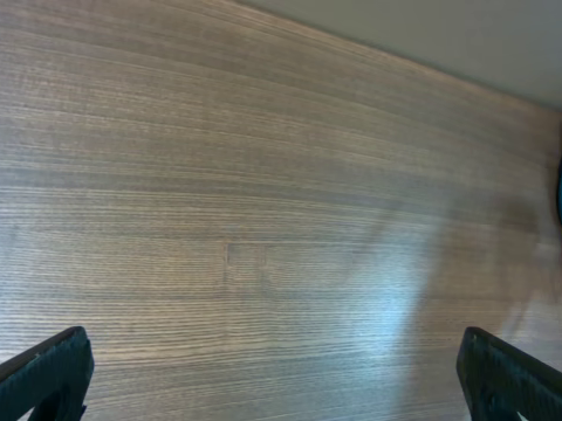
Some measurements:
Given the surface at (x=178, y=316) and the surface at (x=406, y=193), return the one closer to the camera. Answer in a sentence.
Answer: Checking the surface at (x=178, y=316) against the surface at (x=406, y=193), the one with less depth is the surface at (x=178, y=316).
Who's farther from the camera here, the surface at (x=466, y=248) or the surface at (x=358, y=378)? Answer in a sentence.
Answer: Between the surface at (x=466, y=248) and the surface at (x=358, y=378), the one lying at greater depth is the surface at (x=466, y=248).
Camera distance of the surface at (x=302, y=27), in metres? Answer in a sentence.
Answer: The surface at (x=302, y=27) lies at roughly 0.47 m from the camera.
